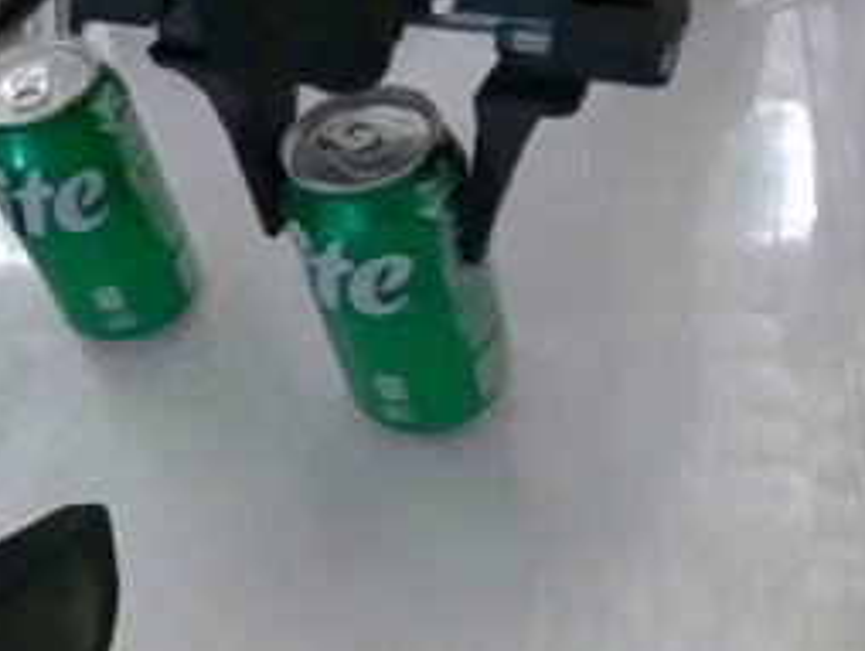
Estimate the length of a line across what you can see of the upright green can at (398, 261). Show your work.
Actual size: about 5.2 cm
Endpoints: (309, 282), (458, 247)
Size in the image = sqrt((458 - 309)^2 + (282 - 247)^2) = 153 px
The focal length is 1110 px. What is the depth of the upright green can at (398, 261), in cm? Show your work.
Depth = focal length * actual size / size in the image = 1110 * 5.2 / 153 = 37.7 cm
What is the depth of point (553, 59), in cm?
30.5
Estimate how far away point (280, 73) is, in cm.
30.6
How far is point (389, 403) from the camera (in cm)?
42.5
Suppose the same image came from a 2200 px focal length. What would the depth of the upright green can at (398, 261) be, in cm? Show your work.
Depth = focal length * actual size / size in the image = 2200 * 5.2 / 153 = 74.8 cm
